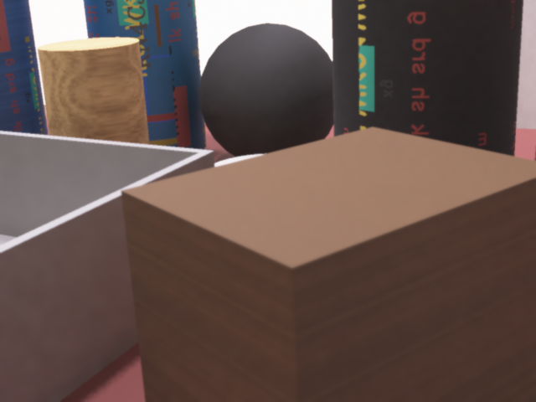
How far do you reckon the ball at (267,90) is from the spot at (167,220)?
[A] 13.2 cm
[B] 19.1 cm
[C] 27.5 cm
[B] 19.1 cm

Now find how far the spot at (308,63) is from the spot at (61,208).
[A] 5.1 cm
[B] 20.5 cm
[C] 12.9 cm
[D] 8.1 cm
[C] 12.9 cm

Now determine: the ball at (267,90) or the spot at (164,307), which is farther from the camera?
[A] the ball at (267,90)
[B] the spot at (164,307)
[A] the ball at (267,90)

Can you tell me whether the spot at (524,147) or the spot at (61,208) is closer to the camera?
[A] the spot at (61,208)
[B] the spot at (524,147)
[A] the spot at (61,208)

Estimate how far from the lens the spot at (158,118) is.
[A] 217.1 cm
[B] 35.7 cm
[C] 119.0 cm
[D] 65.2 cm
[B] 35.7 cm

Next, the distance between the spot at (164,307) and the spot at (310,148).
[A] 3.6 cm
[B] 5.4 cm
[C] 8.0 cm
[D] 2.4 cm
[B] 5.4 cm

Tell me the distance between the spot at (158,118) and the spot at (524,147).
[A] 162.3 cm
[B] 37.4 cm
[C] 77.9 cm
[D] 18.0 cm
[D] 18.0 cm

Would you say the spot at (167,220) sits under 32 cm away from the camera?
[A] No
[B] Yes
[B] Yes

